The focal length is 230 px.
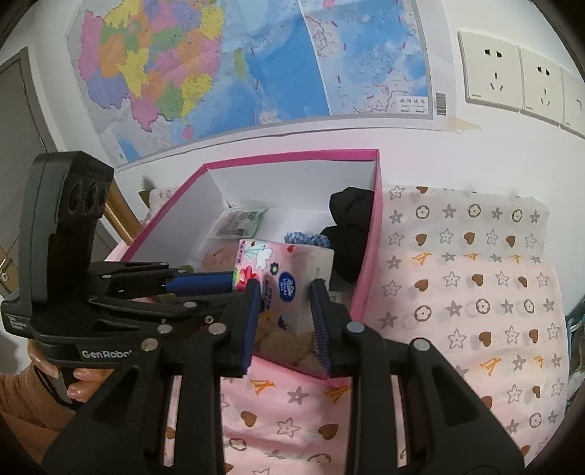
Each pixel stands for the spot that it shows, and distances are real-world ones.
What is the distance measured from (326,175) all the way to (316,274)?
0.201 metres

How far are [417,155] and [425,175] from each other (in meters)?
0.031

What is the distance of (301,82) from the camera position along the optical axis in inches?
9.50

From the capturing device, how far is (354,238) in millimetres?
211

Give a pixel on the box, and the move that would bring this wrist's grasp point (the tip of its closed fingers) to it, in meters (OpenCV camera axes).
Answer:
(285, 157), offset (0.001, -0.135, 0.168)

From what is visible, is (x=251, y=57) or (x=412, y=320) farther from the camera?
(x=251, y=57)

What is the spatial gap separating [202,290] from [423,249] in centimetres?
26.4

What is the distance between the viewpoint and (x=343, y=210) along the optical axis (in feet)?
0.777

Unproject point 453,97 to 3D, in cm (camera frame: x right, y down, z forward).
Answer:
(19.2, -15.1, 16.6)

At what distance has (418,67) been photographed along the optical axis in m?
0.165

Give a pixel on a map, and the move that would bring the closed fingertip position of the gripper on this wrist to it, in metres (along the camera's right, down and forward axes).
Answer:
(219, 62), offset (-0.095, -0.281, 0.124)

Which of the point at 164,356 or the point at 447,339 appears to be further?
the point at 447,339

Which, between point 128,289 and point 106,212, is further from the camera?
point 106,212

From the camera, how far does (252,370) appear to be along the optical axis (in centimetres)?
20.8

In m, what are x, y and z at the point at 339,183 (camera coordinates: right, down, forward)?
(0.075, -0.062, 0.293)

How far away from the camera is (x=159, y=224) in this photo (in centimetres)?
30.5

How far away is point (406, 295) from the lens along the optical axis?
21.9 centimetres

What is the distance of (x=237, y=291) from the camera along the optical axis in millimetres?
159

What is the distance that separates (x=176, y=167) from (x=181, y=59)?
0.865 feet
